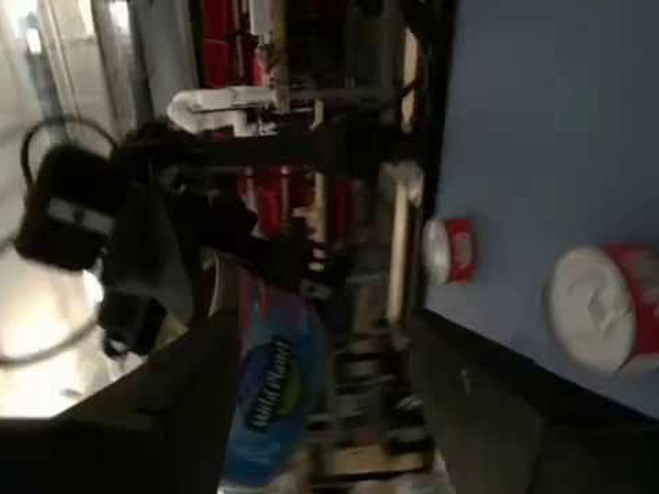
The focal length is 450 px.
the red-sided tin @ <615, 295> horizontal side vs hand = right
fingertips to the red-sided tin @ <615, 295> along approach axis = 5.7 in
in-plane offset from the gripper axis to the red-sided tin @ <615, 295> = 7.3 in right, 2.4 in down
